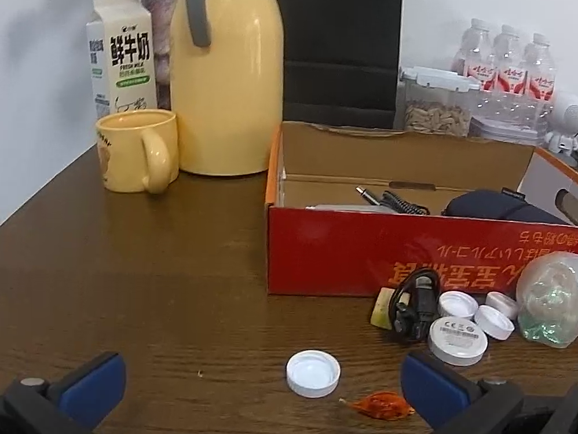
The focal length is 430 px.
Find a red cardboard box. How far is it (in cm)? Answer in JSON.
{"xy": [447, 258], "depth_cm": 28.5}
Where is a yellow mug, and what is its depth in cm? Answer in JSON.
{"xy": [136, 148], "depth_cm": 44.6}
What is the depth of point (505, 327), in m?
0.260
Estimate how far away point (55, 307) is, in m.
0.296
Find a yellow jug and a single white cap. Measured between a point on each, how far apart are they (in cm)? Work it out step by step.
Yellow jug: pixel (227, 75), depth ≈ 45.6 cm
Single white cap: pixel (314, 373), depth ≈ 23.5 cm
Difference across the image ≈ 27.2 cm
Depth difference = 45.6 - 23.5 = 22.1 cm
Total distance = √(difference across the image² + depth difference²) = √(27.2² + 22.1²) = 35.0 cm
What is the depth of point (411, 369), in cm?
13.0
